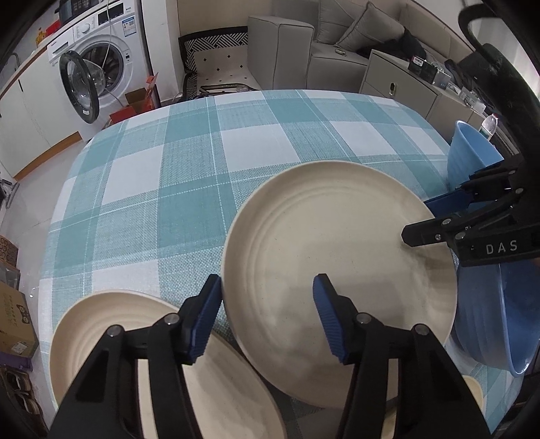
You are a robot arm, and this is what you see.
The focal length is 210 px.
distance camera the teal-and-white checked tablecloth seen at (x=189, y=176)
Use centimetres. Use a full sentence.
Looking through the camera, the teal-and-white checked tablecloth seen at (x=189, y=176) is about 19.3cm away.

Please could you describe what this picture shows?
Black robotic grippers are near pale oval dishes and blue containers on a cloth-covered table, with a washing machine and a grey sofa in the background.

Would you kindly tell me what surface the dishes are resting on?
They are on a table covered with a blue-green and white patterned cloth.

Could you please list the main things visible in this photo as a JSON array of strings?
["white oval plates or shallow bowls", "striped or checked tablecloth", "blue containers", "black robotic grippers", "front-loading washing machine", "grey sofa", "cushions"]

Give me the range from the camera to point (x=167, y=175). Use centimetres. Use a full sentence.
Measured from the camera, point (x=167, y=175) is 19.3cm away.

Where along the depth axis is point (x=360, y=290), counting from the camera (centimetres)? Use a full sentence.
The camera's distance to point (x=360, y=290) comes out to 14.1cm.

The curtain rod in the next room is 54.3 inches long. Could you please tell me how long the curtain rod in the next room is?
54.3 inches

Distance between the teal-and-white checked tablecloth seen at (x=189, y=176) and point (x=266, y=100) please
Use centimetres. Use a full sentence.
The vector from the teal-and-white checked tablecloth seen at (x=189, y=176) to point (x=266, y=100) has a length of 17.9cm.

